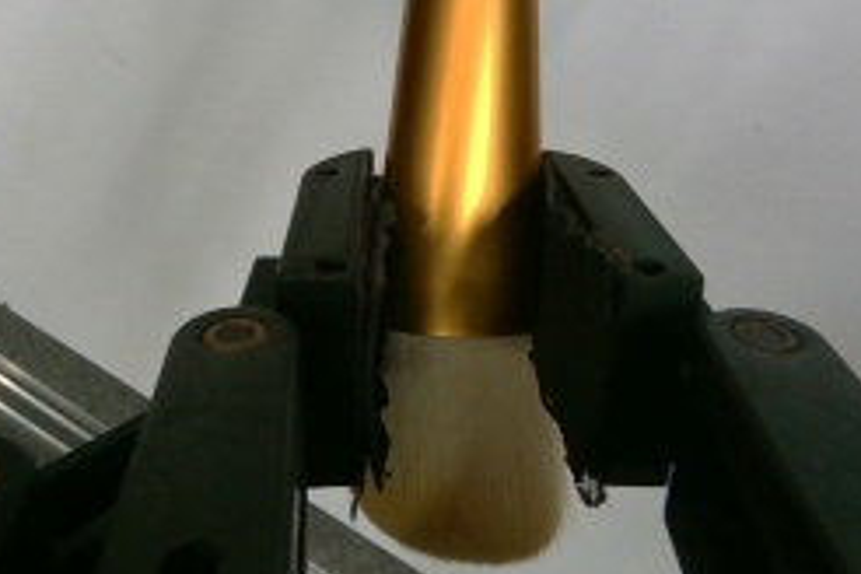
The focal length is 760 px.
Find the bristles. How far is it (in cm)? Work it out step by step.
Position in the image: (467, 474)
Edge pixels: (463, 337), (463, 561)
Size in pixels = 561 - 337 = 224 px
Physical size ~ 2.7 cm
Distance from the camera = focal length * physical size / size in pixels = 760 * 2.7 / 224 = 9.2 cm
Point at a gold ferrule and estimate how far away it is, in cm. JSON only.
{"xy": [467, 124], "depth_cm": 9.8}
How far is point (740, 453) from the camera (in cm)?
6.1
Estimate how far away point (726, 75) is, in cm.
25.3
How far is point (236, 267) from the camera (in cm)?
29.6
